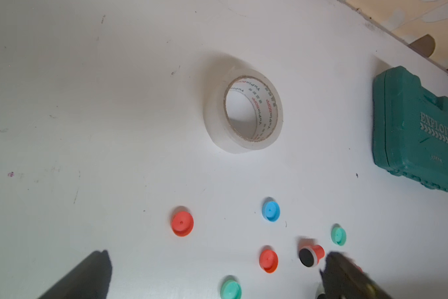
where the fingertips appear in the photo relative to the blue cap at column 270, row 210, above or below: Below.
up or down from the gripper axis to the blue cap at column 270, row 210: Down.
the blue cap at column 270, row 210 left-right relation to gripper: Right.
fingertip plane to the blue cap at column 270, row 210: 175 mm.
